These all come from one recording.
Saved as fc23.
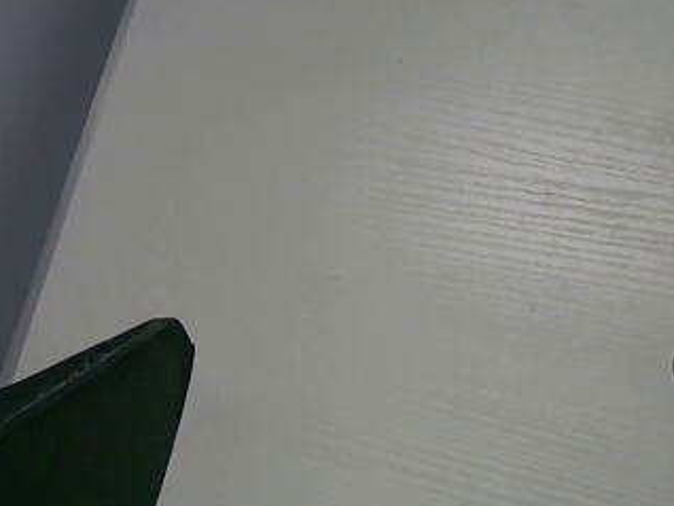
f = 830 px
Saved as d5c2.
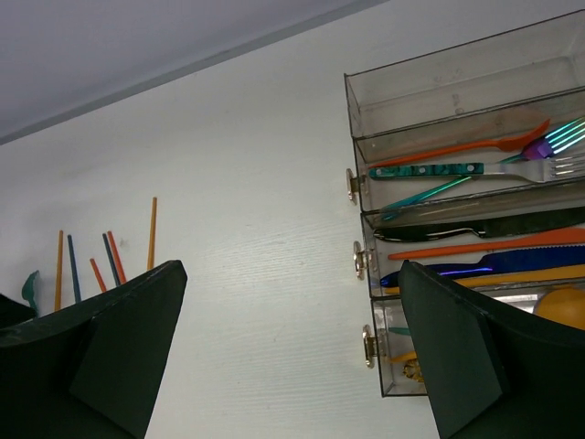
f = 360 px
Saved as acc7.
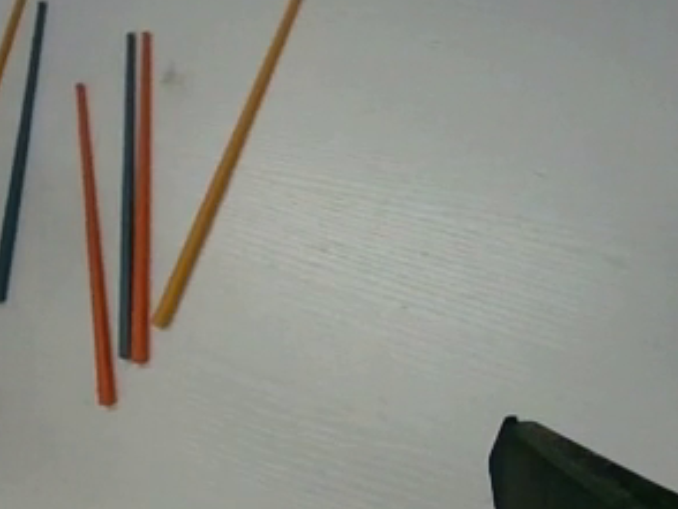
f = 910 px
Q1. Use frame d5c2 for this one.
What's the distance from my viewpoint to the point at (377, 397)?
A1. Around 34 cm.

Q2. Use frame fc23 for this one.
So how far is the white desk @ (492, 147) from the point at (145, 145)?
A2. Roughly 16 cm.

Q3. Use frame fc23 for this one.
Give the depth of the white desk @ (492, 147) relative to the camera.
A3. 35 cm or so.

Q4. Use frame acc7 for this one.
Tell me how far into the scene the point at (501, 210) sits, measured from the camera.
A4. It's 41 cm away.

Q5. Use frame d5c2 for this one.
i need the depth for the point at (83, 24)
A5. About 52 cm.

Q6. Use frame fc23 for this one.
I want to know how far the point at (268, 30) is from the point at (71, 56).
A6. Estimated: 11 cm.

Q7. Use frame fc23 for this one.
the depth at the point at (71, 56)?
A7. It's 44 cm away.

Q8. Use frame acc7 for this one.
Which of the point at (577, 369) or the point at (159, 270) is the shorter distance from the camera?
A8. I'd say the point at (577, 369).

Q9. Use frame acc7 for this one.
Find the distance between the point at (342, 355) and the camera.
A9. 41 cm from the camera.

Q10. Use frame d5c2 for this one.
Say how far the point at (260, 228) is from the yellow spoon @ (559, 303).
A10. 31 cm or so.

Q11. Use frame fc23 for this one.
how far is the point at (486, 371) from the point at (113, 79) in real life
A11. Around 23 cm, point to point.

